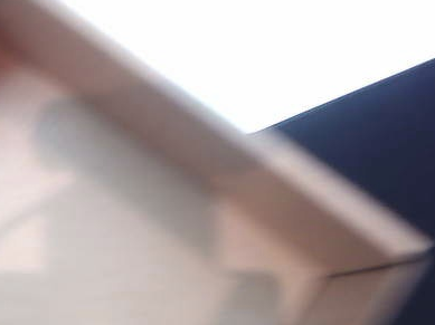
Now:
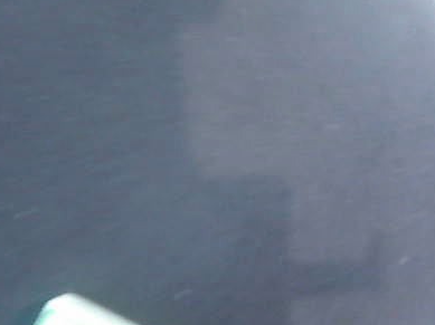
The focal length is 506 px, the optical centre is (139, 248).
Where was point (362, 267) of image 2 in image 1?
out of view
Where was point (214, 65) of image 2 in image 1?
out of view
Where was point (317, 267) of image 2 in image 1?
out of view
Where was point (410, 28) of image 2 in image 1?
out of view
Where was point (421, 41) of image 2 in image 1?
out of view
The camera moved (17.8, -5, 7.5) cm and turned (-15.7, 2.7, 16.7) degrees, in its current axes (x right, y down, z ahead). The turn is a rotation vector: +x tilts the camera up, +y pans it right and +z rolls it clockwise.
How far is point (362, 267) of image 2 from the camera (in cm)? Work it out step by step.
In image 1: out of view, so can't triangulate
Depth by eye: about 16.5 cm
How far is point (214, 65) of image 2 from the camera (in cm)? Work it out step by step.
In image 1: out of view, so can't triangulate
Depth by eye: about 15.2 cm
